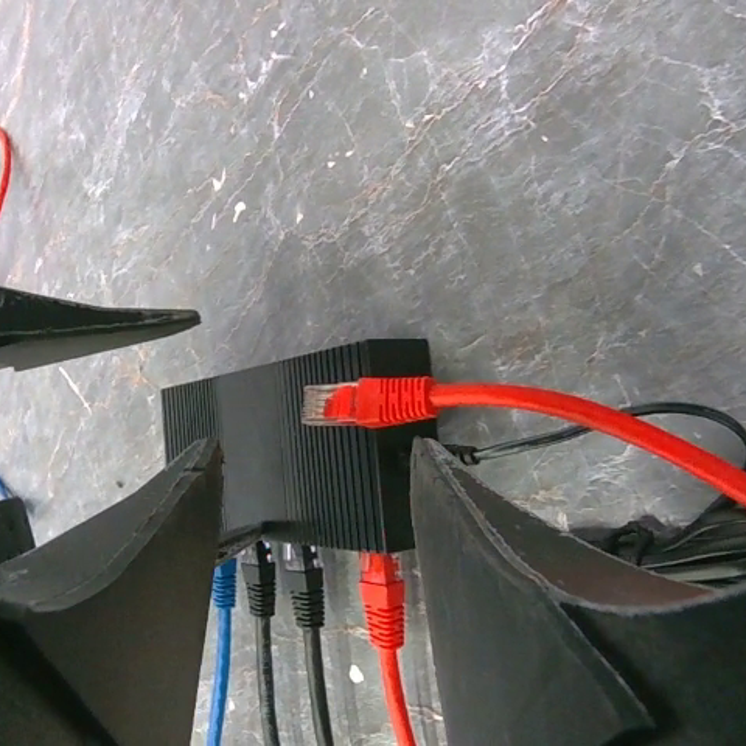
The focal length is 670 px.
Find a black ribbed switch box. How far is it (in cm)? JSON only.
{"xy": [313, 477], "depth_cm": 22.6}
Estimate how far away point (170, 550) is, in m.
0.098
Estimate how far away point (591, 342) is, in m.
0.178
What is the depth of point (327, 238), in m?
0.260
